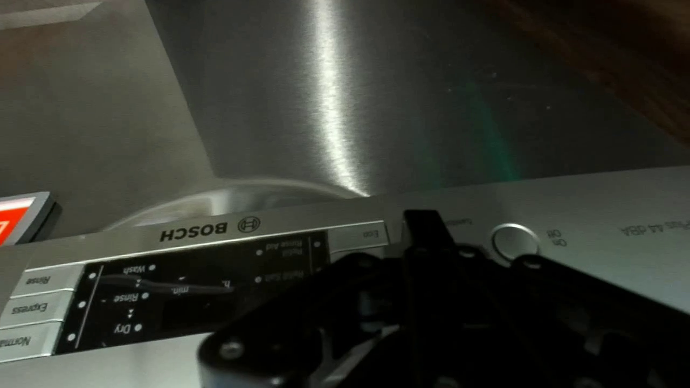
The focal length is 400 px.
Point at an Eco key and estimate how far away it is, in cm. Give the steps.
Pixel: (358, 235)
Edge pixels: (328, 241), (386, 232)
Size in pixels = √((386 - 328)² + (241 - 232)²) = 59 px
True size ≈ 2.9 cm
Distance = focal length · true size / size in pixels = 400 · 2.9 / 59 = 19.7 cm
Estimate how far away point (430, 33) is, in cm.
44.6
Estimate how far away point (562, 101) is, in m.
0.310
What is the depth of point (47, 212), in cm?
24.6
